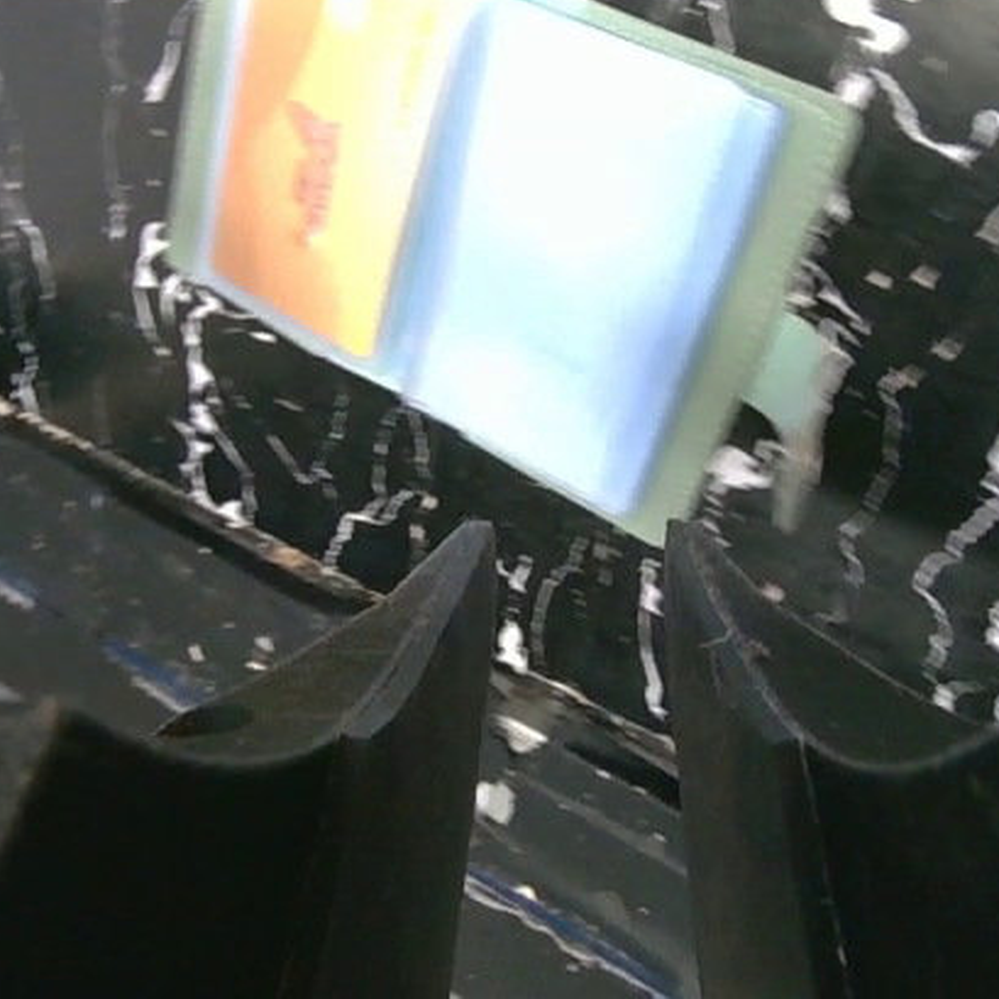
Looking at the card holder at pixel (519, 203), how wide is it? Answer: 9.8 centimeters
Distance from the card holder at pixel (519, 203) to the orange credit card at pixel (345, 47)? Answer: 5.5 centimeters
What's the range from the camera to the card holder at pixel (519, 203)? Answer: 20.2 centimeters
